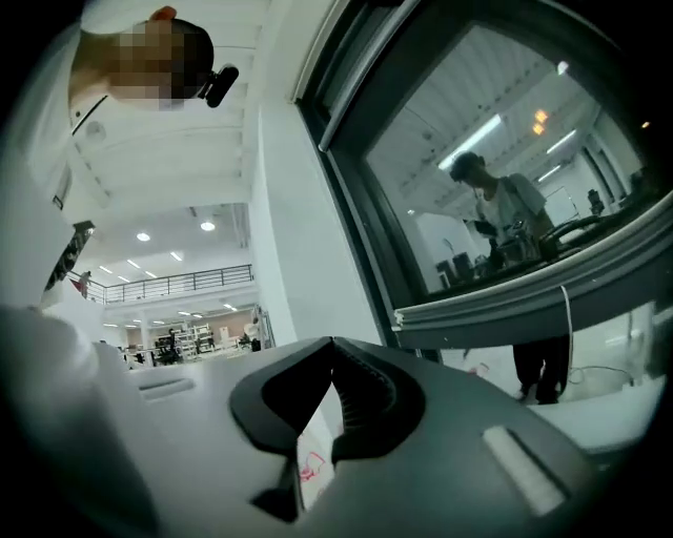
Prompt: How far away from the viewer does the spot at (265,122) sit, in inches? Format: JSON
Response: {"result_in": 22.5}

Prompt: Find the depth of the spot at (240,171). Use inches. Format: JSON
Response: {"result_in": 56.8}

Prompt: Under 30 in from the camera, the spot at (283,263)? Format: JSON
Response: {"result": true}

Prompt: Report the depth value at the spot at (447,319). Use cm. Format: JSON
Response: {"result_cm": 30.1}

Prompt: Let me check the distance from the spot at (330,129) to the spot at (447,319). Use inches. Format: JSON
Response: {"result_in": 26.4}

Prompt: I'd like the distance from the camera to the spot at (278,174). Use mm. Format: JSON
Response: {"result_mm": 487}

